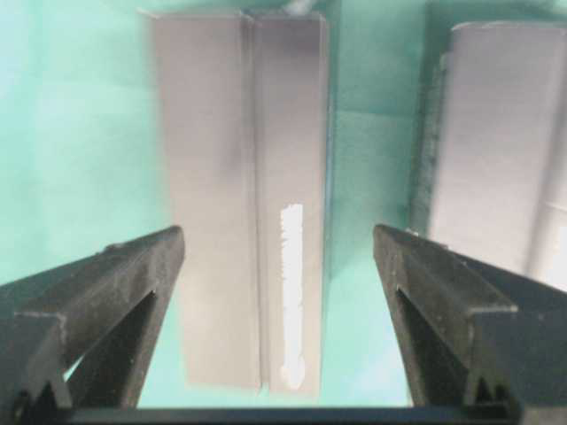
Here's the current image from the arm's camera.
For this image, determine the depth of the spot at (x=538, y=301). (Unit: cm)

9.4cm.

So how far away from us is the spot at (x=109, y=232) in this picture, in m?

0.312m.

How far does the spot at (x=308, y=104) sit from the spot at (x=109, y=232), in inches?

6.9in.

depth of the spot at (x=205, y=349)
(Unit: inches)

8.8in.

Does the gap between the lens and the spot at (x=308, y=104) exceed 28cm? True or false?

False.

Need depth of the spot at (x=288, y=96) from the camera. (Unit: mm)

176mm.

